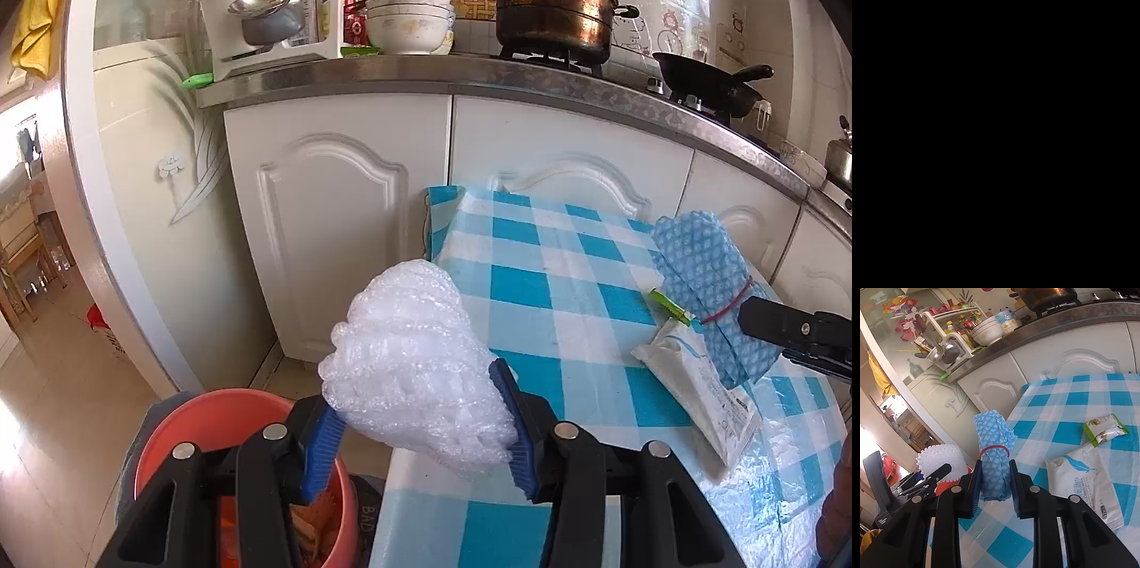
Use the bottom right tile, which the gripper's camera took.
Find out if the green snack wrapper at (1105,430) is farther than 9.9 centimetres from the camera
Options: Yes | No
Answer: Yes
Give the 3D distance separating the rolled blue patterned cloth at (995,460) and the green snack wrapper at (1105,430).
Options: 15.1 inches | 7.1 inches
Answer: 7.1 inches
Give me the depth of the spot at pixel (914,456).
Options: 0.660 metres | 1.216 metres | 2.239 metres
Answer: 2.239 metres
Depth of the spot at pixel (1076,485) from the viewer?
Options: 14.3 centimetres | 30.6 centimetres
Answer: 14.3 centimetres
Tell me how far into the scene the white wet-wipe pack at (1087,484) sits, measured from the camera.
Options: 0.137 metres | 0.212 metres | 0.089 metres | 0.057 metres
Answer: 0.137 metres
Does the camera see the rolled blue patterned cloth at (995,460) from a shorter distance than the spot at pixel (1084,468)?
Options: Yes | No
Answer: Yes
